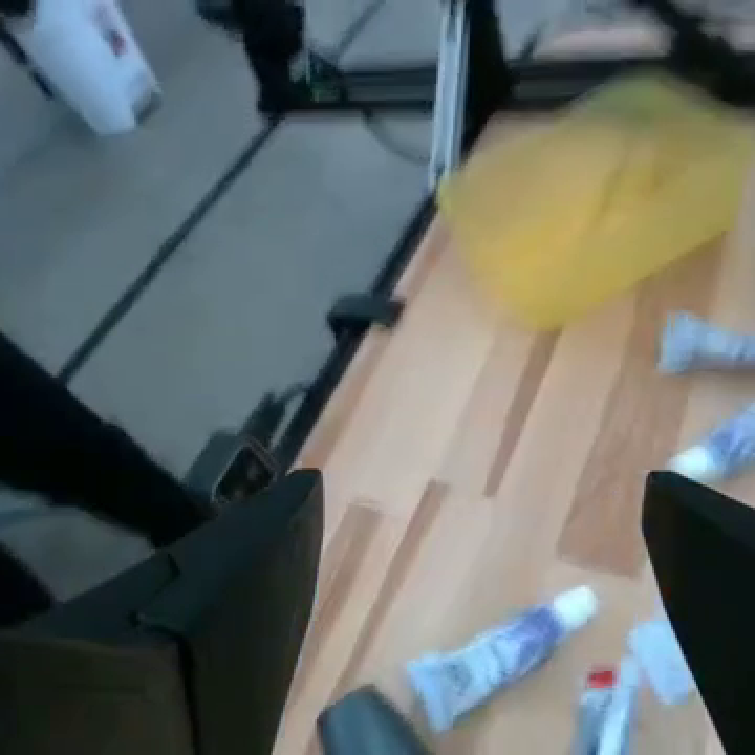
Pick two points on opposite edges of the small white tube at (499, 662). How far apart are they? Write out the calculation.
Real span ~ 9.5 cm
Edge pixels: (420, 700), (591, 619)
Apparent span = sqrt((591 - 420)**2 + (700 - 619)**2) = 189 px
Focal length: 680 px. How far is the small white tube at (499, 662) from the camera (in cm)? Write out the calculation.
Depth = focal length * real span / apparent span = 680 * 9.5 / 189 = 34.2 cm
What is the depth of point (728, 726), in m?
0.082
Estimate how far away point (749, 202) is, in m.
0.490
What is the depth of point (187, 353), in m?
1.951
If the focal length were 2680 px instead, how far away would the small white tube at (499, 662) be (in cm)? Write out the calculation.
Depth = focal length * real span / apparent span = 2680 * 9.5 / 189 = 134.7 cm
